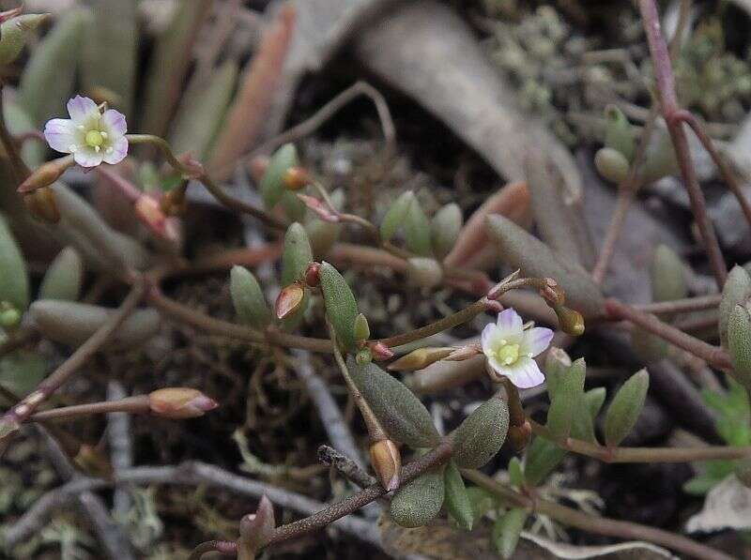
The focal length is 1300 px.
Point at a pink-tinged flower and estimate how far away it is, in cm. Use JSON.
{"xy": [88, 133], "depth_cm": 12.0}
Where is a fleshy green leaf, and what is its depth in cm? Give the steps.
Pixel: (544, 264)
Edges: (487, 221), (603, 309)
Span in pixels = √((603 - 487)² + (309 - 221)²) = 146 px
True span ≈ 1.5 cm
Depth = focal length · true span / span in pixels = 1300 · 1.5 / 146 = 13.4 cm
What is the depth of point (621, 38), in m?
0.196
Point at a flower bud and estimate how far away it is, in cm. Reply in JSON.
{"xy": [179, 402], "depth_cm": 12.4}
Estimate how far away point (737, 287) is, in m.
0.124
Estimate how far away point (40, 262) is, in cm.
16.6
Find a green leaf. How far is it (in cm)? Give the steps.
Pixel: (53, 68)
Edges: (32, 121), (76, 9)
Span in pixels = √((76 - 32)² + (121 - 9)²) = 120 px
True span ≈ 1.5 cm
Depth = focal length · true span / span in pixels = 1300 · 1.5 / 120 = 16.2 cm
